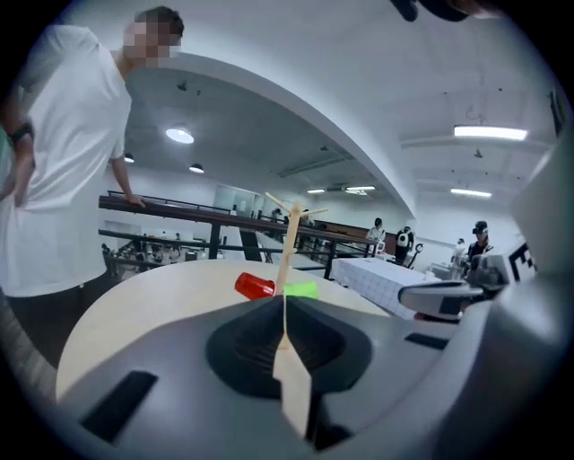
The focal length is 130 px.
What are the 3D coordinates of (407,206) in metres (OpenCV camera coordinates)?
(3.270, -0.630, 2.879)

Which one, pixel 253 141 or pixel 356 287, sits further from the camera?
pixel 253 141

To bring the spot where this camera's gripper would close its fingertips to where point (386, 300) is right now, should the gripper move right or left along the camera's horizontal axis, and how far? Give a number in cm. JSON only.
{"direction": "right", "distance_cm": 76.0}

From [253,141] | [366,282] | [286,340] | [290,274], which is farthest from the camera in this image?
[253,141]

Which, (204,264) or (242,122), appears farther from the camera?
(242,122)

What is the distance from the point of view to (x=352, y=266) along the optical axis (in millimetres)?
1135

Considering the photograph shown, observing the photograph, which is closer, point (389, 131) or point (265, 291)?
point (265, 291)

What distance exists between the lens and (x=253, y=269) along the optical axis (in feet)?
2.273

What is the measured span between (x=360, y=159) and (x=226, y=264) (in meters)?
2.030

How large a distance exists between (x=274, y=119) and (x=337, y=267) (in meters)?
3.348

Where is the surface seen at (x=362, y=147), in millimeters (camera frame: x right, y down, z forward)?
(973, -1031, 1419)

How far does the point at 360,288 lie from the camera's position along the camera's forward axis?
1031 millimetres

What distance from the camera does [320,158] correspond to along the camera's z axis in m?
4.182

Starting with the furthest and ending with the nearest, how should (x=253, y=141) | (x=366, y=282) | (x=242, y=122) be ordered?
1. (x=253, y=141)
2. (x=242, y=122)
3. (x=366, y=282)

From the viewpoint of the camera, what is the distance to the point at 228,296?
0.414m

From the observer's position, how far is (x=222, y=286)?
0.468 m

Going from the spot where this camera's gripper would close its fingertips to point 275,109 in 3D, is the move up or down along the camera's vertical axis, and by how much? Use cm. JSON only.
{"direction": "up", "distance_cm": 259.4}

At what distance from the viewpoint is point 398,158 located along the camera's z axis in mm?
2194

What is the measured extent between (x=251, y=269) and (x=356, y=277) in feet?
3.025

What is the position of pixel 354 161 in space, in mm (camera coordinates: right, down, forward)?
(2140, -2114, 3662)

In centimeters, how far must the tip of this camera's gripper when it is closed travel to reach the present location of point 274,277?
57.2

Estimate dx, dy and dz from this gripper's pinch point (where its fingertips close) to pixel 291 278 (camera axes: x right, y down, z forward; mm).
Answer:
(22, 198, 570)

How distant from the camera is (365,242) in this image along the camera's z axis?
1.811 m

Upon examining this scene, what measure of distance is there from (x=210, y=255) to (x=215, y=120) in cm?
372.5

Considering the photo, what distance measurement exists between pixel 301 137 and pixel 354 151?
232.1 centimetres

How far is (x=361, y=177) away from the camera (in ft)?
15.014

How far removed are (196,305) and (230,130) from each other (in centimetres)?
434.6
